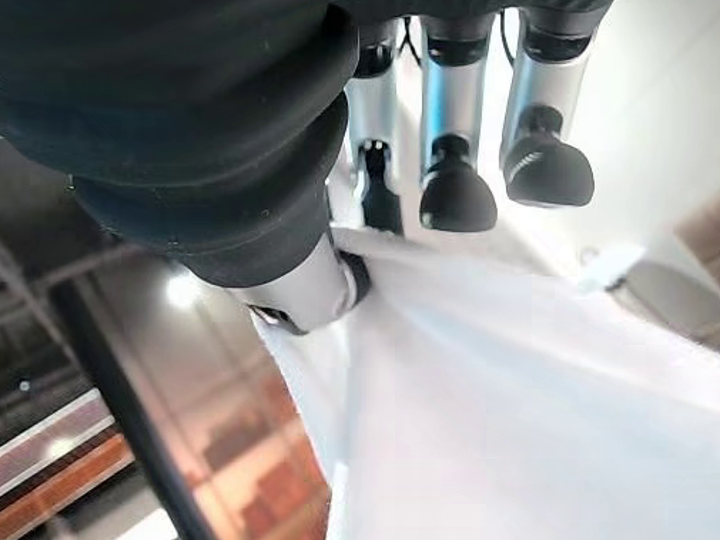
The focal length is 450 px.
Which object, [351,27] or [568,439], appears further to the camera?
[568,439]

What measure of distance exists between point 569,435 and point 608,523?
24 millimetres

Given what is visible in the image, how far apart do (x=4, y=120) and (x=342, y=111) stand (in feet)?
0.18

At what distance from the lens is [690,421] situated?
123mm

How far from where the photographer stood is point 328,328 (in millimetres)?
143

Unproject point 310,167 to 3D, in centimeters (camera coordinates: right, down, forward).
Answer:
(-0.9, -1.9, 8.4)

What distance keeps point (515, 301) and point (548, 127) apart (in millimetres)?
53

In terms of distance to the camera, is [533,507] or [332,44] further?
[533,507]

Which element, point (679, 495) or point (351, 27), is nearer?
point (351, 27)

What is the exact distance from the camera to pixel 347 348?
144 millimetres

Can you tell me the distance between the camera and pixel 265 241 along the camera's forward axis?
0.09 m

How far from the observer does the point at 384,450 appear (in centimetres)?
13.9

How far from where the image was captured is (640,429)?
0.12 m

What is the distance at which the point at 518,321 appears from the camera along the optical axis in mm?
134

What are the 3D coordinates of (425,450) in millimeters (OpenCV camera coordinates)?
(19, 54, 132)

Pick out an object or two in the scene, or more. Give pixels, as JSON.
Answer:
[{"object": "cloth", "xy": [538, 411]}]

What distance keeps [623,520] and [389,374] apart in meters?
0.07

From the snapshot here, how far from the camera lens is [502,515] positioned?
12.3cm
